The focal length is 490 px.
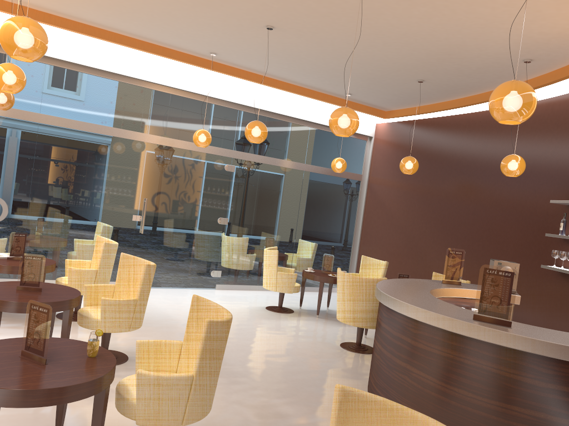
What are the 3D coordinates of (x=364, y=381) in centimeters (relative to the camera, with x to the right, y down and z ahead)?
(85, 179, 524)

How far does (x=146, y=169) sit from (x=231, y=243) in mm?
2117

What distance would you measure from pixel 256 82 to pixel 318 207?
2.97 metres

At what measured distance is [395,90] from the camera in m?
8.65

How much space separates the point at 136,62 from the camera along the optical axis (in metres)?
8.07

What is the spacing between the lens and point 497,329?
3.37m

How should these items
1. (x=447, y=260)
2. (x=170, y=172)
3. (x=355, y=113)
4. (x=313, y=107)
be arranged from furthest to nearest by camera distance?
1. (x=313, y=107)
2. (x=170, y=172)
3. (x=447, y=260)
4. (x=355, y=113)

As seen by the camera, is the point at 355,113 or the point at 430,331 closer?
the point at 430,331

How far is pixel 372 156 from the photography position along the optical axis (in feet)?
35.7

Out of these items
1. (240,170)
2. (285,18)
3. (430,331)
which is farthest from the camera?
(240,170)

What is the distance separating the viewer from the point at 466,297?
5.41 metres

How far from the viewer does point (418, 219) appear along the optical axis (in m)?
9.55

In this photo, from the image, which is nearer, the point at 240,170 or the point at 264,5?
the point at 264,5

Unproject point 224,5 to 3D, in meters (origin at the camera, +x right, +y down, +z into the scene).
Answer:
(-0.71, -2.46, 5.83)

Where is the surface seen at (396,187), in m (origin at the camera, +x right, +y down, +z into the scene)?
(2.31, -0.52, 10.16)

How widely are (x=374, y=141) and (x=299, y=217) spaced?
8.17ft

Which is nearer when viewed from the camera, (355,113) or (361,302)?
(355,113)

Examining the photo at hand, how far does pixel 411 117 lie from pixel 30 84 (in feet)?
22.8

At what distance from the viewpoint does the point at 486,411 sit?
3398mm

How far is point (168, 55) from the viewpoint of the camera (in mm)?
7889

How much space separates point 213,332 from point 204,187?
6.21m

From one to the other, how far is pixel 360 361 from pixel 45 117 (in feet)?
19.1

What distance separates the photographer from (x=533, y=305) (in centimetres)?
695
